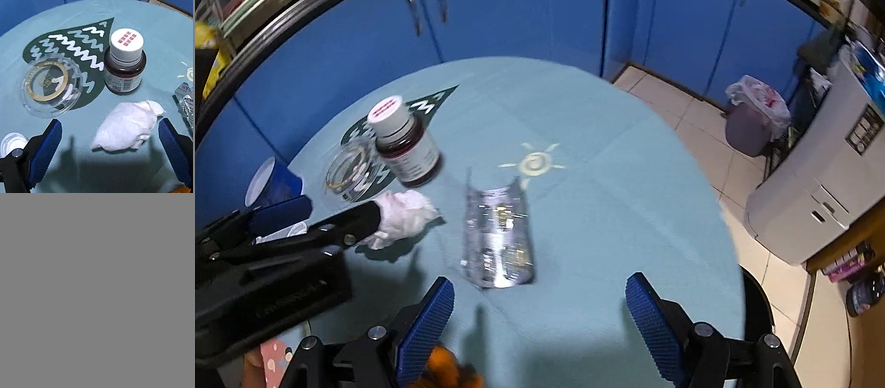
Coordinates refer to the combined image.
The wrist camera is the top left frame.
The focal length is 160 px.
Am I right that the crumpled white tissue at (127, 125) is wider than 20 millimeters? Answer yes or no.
yes
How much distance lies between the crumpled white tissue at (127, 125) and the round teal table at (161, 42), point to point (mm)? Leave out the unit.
155
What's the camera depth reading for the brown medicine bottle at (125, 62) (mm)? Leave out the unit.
140
